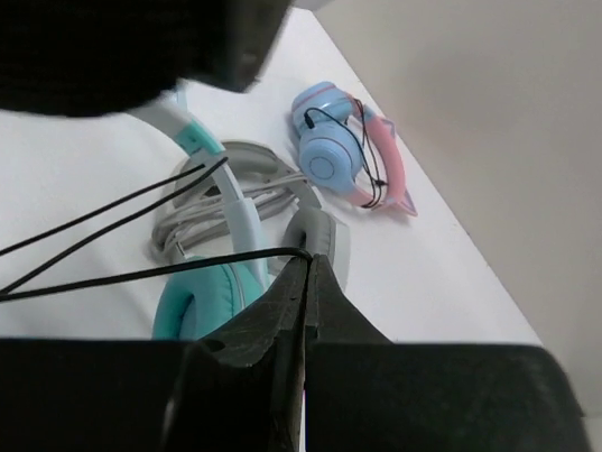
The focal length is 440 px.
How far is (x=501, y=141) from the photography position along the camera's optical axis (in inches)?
25.36

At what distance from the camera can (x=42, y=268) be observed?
1.225ft

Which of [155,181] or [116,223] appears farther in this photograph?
[155,181]

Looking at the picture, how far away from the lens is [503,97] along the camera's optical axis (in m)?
0.61

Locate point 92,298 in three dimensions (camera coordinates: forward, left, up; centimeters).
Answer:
(38.6, 17.7, -6.2)

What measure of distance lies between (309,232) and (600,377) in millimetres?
625

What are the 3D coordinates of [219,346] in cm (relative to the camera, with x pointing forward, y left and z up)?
(7.4, 1.3, -2.0)

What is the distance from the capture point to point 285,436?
0.07 meters

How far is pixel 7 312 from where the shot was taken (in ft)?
1.15

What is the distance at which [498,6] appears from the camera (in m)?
0.56

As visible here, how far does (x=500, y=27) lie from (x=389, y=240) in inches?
13.04

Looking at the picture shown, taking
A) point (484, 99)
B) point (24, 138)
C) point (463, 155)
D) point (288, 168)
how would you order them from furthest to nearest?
point (463, 155) → point (484, 99) → point (288, 168) → point (24, 138)

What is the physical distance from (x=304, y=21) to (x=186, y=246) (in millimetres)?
466

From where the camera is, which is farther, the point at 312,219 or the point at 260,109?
the point at 260,109

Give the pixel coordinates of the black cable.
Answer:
[128, 277]

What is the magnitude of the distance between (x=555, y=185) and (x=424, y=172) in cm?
20.8

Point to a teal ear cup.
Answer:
(200,293)

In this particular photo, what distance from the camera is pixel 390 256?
61.9 centimetres

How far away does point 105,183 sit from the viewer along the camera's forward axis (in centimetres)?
43.0
